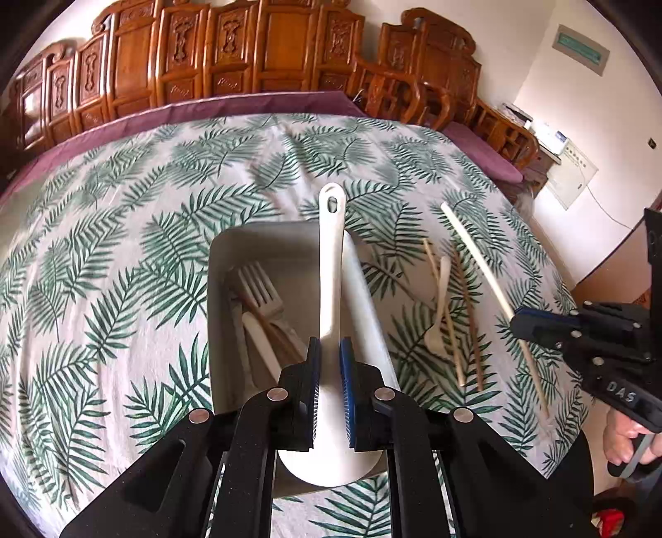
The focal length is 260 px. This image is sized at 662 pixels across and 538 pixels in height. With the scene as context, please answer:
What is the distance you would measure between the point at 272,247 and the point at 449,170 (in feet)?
1.455

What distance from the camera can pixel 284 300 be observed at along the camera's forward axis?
0.231m

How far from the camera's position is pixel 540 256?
0.385 metres

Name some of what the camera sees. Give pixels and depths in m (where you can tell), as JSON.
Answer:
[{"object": "grey tray", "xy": [257, 233], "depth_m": 0.214}, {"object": "white ladle", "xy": [331, 265], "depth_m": 0.137}, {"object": "chopstick", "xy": [475, 252]}, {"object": "fork", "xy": [259, 285], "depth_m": 0.222}]

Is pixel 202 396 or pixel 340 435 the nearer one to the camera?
pixel 340 435

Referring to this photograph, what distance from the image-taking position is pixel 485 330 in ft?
0.855

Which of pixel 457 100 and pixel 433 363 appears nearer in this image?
pixel 433 363

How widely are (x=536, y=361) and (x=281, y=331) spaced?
329 millimetres

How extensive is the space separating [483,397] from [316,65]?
49.52 inches

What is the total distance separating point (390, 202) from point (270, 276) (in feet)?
0.704

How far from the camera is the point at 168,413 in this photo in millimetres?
156

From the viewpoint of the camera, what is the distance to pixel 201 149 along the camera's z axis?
346 millimetres

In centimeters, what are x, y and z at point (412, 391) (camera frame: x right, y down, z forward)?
(7.4, 10.0, 20.8)

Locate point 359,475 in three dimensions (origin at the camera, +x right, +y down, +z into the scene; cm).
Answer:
(1.4, 9.6, 10.0)

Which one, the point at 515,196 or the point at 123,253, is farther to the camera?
the point at 515,196

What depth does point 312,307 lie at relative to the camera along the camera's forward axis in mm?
234

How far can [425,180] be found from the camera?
41.4 centimetres

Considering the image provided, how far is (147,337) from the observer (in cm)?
18.5
